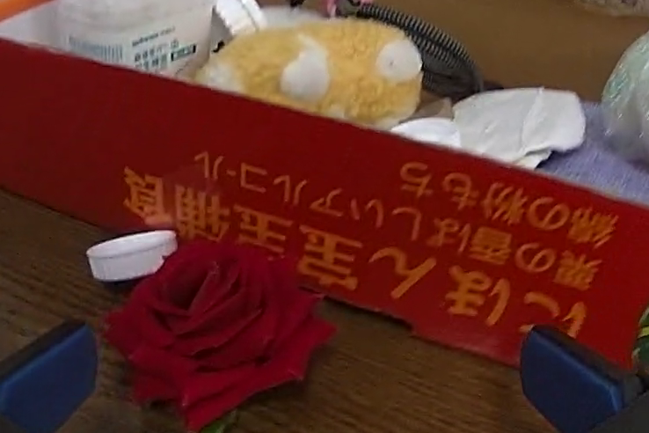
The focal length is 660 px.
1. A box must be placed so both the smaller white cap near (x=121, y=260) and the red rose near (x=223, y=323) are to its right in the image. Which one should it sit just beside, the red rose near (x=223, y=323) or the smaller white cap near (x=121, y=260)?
the smaller white cap
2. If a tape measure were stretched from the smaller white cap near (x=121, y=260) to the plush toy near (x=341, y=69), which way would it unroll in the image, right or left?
right
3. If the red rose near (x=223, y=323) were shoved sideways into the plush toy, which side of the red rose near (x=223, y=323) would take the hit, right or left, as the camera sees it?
right
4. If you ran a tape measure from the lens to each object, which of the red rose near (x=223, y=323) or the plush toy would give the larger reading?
the plush toy
